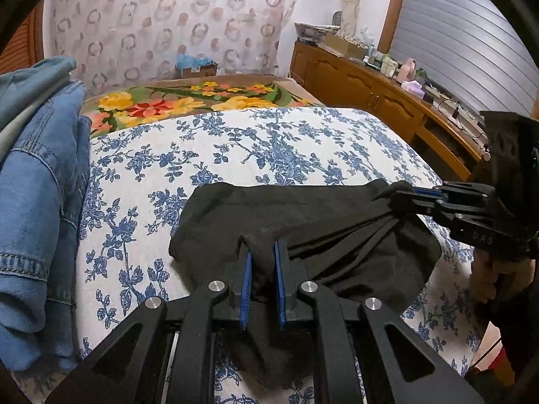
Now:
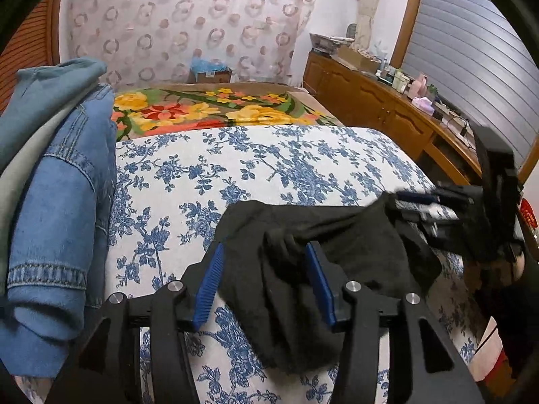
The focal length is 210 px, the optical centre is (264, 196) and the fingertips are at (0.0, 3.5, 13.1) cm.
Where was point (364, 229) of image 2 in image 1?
[350, 213]
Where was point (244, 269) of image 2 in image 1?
[209, 258]
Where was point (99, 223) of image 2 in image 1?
[68, 216]
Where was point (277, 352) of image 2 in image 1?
[246, 353]
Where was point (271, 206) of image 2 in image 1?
[243, 187]
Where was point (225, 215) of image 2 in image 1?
[190, 199]
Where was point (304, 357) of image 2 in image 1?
[281, 358]
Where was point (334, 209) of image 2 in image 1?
[315, 189]
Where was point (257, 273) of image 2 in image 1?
[224, 261]
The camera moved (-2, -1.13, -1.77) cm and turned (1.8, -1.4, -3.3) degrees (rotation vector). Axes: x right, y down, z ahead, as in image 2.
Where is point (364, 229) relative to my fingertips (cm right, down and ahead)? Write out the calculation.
Same point in image 1: (350, 213)
Lens distortion: too large to triangulate
Depth ≈ 17.2 cm
Right of the camera ≈ 9.0 cm
Down from the camera ≈ 2.9 cm
From the fingertips = (right, down, depth) − fingertips = (9.0, 2.9, 17.2) − (0.0, 3.5, 13.1) = (9.0, -0.6, 4.1) cm
Is that point where the fingertips would close? no
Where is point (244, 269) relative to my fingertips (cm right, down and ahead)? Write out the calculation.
Same point in image 1: (209, 258)
Lens distortion: small
Corrected for the turn = (209, 258) rotated by (-1.8, 1.4, 3.3) degrees = (210, 262)
Shift in x = 210 − 244 = -34 px
Pixels from centre = 210 − 264 = -54 px
Depth = (focal length × move right − pixels from centre × move ahead) ÷ shift = (210 × (-2) − (-54) × (-1.77)) ÷ (-34) = (-420 − 95.58) ÷ (-34) = -515.58 ÷ (-34) = 15.2 cm
Right of the camera ≈ -1.5 cm
Down from the camera ≈ 5.5 cm
From the fingertips = (right, down, depth) − fingertips = (-1.5, 5.5, 15.2) − (0.0, 3.5, 13.1) = (-1.5, 2.0, 2.1) cm
Is that point where the fingertips would close? no
